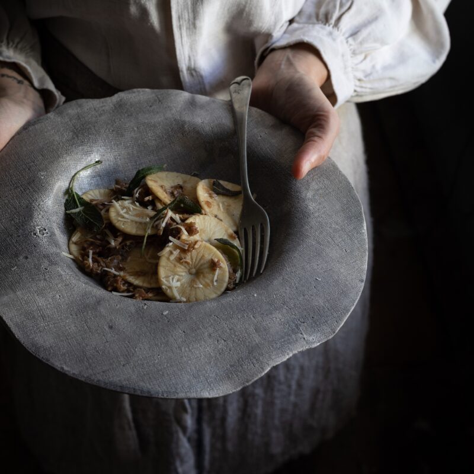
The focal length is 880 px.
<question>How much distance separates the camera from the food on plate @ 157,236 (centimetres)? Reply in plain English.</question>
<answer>The camera is 75.7 cm from the food on plate @ 157,236.</answer>
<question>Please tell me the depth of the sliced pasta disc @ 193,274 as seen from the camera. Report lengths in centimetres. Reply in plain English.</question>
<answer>I'd say 72.0 cm.</answer>
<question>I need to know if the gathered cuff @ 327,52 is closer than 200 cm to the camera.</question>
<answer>yes</answer>
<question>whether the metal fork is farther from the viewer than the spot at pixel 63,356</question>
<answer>yes</answer>
